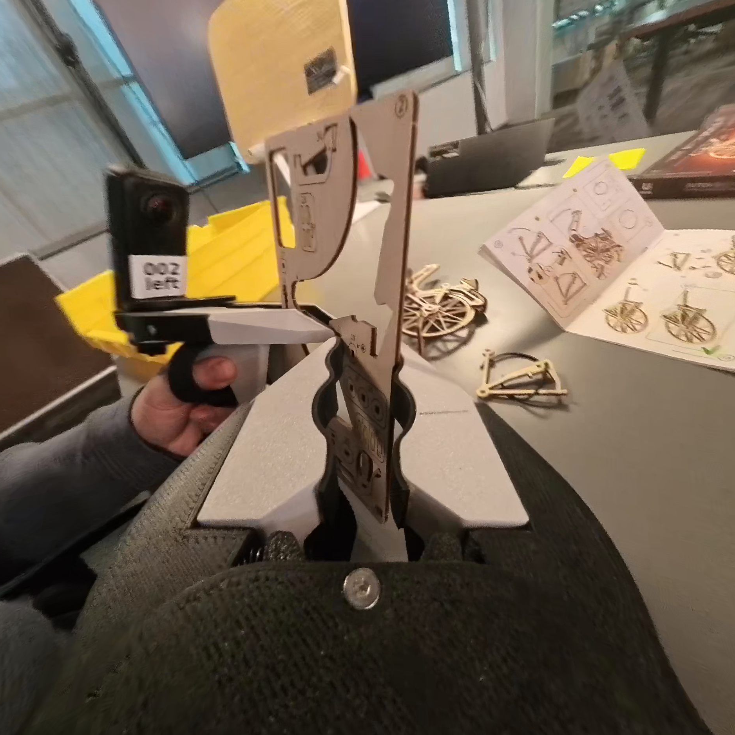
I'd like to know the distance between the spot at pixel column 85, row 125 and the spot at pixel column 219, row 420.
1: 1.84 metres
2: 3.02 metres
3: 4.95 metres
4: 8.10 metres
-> 2: 3.02 metres
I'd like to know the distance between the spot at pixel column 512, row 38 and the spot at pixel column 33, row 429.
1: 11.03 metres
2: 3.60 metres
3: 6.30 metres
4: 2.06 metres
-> 3: 6.30 metres
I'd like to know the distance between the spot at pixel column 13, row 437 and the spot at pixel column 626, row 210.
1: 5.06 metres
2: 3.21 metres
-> 2: 3.21 metres
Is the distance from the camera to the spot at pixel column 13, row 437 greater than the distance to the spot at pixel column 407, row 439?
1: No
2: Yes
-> 2: Yes
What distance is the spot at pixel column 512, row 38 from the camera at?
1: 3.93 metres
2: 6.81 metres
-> 1: 3.93 metres
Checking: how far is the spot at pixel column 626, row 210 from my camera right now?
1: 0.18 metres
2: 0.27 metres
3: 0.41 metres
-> 2: 0.27 metres
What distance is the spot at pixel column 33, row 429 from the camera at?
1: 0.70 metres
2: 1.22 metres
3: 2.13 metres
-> 3: 2.13 metres
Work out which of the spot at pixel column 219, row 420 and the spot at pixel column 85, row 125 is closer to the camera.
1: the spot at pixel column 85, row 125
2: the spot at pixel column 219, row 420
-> 2: the spot at pixel column 219, row 420
